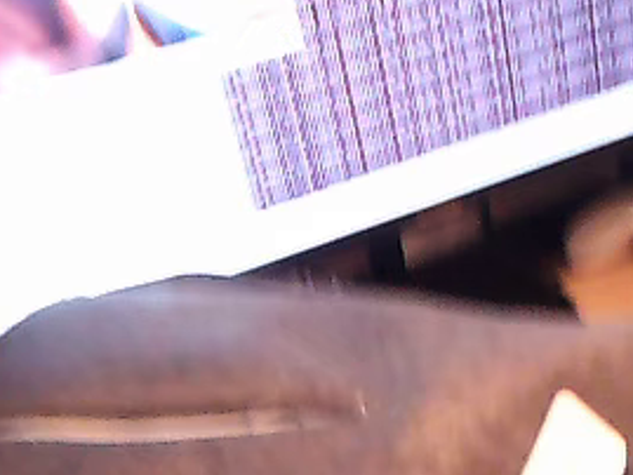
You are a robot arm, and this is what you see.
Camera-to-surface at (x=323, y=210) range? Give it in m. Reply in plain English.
About 0.626 meters.
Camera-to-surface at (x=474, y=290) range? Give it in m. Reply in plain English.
About 0.752 meters.
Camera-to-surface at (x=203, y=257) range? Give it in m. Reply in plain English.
About 0.614 meters.
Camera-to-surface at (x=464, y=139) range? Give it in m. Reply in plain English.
About 0.639 meters.
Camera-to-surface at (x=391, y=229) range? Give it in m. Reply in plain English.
About 0.650 meters.
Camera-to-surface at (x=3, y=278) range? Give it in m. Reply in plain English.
About 0.581 meters.
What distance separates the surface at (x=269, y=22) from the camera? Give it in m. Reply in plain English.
I'd say 0.581 meters.
